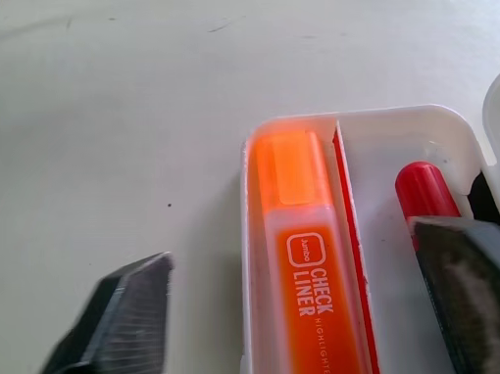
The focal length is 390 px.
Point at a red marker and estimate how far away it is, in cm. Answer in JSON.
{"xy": [425, 192], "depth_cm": 13.3}
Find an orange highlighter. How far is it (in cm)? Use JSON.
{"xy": [305, 273], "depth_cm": 12.2}
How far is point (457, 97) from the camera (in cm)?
17.8
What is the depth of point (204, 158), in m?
0.16
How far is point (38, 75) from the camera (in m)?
0.19
